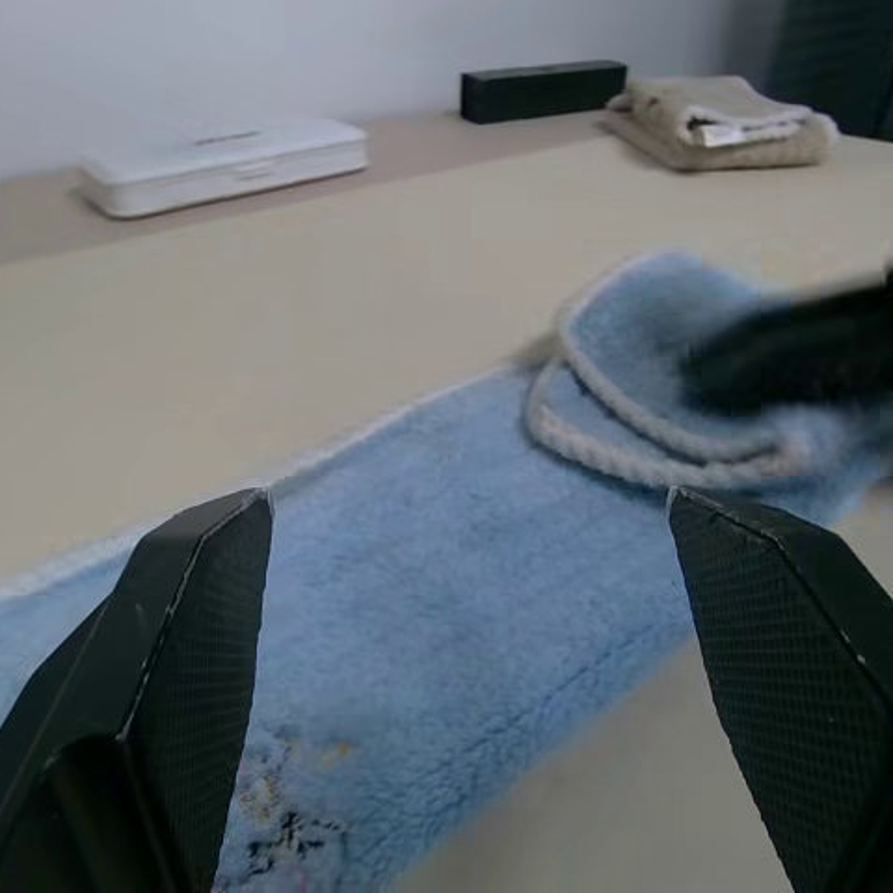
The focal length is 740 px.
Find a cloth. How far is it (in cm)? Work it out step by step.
Pixel: (691, 121)
Edges: (609, 125), (832, 121)
Span in pixels = √((832 − 609)² + (125 − 121)²) = 223 px
Physical span ≈ 17.0 cm
Distance = focal length × physical span / span in pixels = 740 × 17.0 / 223 = 56.4 cm
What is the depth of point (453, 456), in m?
0.23
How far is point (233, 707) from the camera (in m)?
0.08
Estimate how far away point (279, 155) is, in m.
0.49
